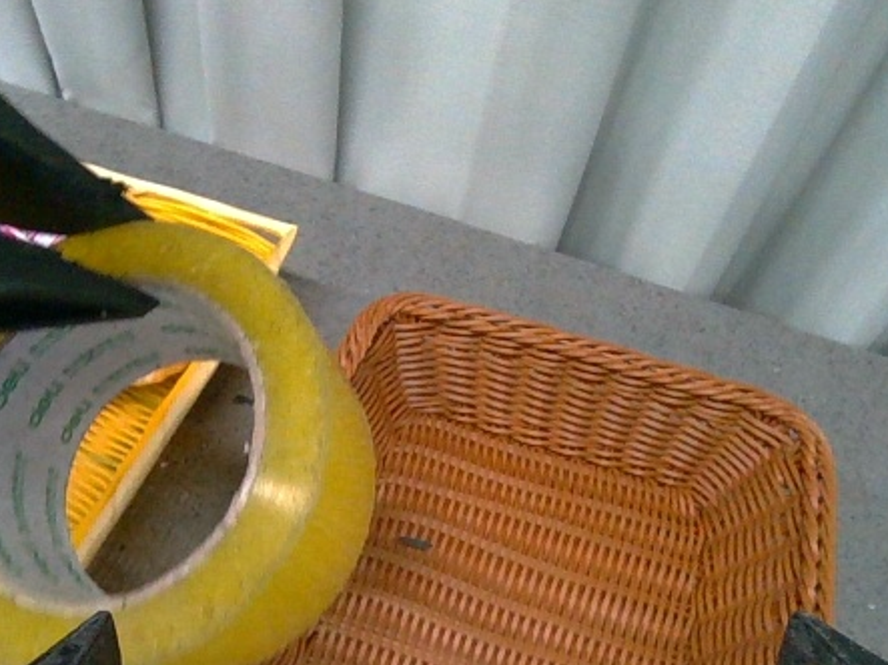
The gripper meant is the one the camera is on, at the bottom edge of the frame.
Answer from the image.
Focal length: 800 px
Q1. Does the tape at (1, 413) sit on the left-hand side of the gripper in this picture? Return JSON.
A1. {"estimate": true}

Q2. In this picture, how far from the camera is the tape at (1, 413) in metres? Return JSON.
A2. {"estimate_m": 0.203}

